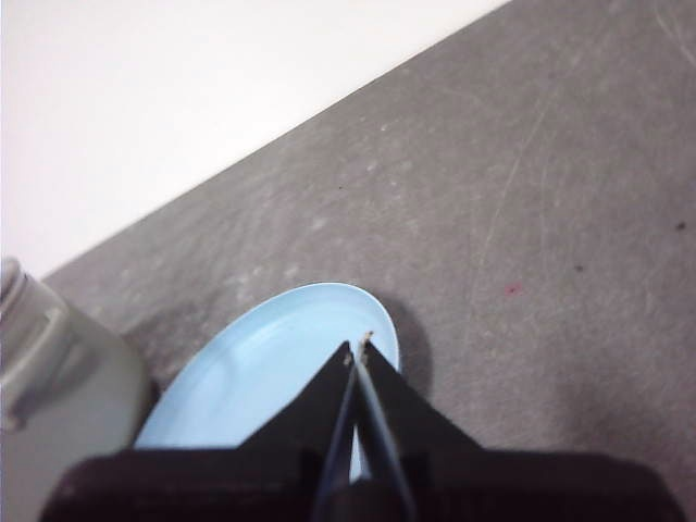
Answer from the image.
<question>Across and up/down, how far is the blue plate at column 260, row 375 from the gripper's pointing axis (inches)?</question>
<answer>The gripper should go 2.7 inches to the left and 5.2 inches down.</answer>
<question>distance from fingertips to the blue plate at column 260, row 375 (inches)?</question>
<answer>Looks like 9.3 inches.</answer>
